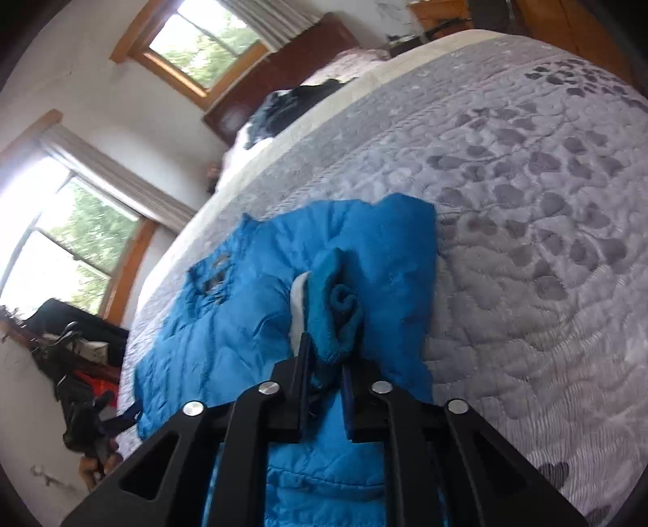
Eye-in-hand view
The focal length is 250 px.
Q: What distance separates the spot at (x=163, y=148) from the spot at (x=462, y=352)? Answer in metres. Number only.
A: 3.11
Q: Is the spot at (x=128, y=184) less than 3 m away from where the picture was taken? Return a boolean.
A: true
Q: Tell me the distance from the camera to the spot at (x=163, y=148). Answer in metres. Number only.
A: 2.08
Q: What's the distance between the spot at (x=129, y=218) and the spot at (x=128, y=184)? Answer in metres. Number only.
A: 0.33
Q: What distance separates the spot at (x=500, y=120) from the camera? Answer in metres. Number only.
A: 0.15
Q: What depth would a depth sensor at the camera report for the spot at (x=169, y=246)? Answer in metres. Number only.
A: 1.90
